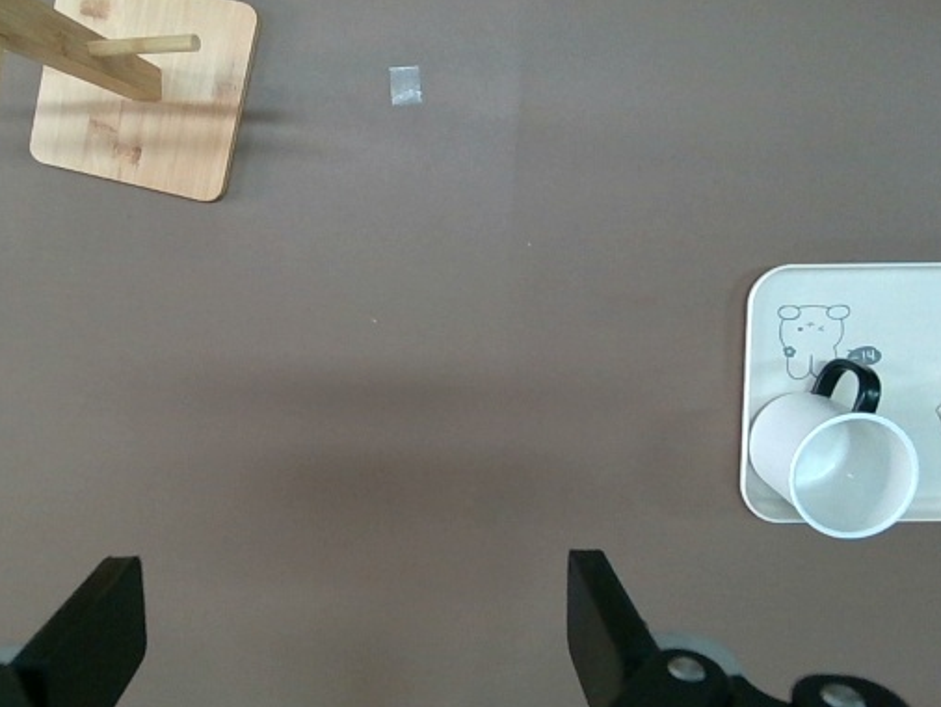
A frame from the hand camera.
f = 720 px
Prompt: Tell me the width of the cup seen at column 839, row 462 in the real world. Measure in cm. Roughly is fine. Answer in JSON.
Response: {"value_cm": 9}

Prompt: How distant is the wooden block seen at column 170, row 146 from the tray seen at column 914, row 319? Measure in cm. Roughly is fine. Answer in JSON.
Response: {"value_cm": 63}

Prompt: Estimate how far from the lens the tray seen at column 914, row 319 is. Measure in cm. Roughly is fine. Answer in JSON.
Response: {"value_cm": 59}

